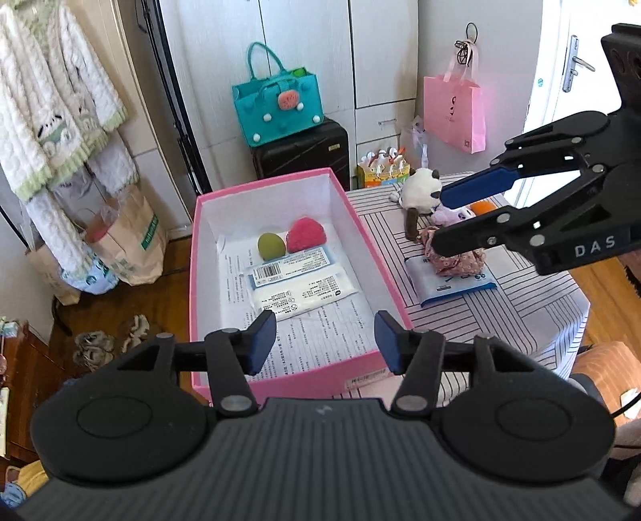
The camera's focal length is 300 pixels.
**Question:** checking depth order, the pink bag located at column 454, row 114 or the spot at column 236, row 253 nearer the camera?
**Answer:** The spot at column 236, row 253.

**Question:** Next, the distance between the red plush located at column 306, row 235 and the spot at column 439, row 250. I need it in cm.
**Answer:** 29.7cm.

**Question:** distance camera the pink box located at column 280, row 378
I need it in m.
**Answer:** 0.225m.

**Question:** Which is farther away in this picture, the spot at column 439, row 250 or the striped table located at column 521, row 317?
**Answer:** The striped table located at column 521, row 317.

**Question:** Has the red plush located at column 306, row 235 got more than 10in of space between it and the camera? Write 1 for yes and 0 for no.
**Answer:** 1

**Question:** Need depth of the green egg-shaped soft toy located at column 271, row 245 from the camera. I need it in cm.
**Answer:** 44.0cm.

